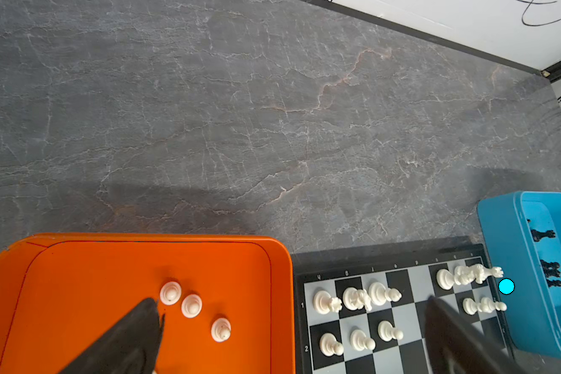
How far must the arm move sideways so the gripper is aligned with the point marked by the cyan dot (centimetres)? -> right by 28.1
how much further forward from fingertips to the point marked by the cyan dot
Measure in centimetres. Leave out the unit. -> 19.1
